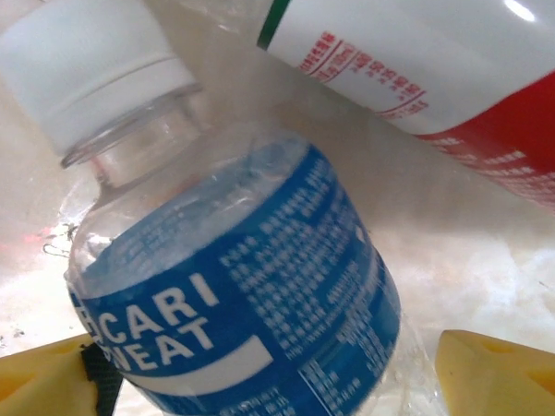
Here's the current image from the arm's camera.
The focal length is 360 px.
Q1. Please tell me the depth of the blue-label bottle near [241, 309] as seen from the camera.
A) 4cm
B) 6cm
A1. B

Q2. Please tell me the depth of the spot at [122, 410] as seen from the camera.
A) 10cm
B) 6cm
C) 14cm
D) 22cm
A2. C

Q3. Please tell me the depth of the spot at [310, 403] as seen from the camera.
A) 26cm
B) 13cm
C) 6cm
D) 52cm
A3. C

Q4. Please tell me the depth of the spot at [210, 14] as seen from the camera.
A) 10cm
B) 6cm
A4. A

Q5. Please tell me the depth of the spot at [199, 28] as seen from the camera.
A) 5cm
B) 1cm
C) 3cm
D) 10cm
A5. D

Q6. Please tell me the depth of the spot at [379, 220] as seen from the camera.
A) 114cm
B) 26cm
C) 12cm
D) 54cm
A6. C

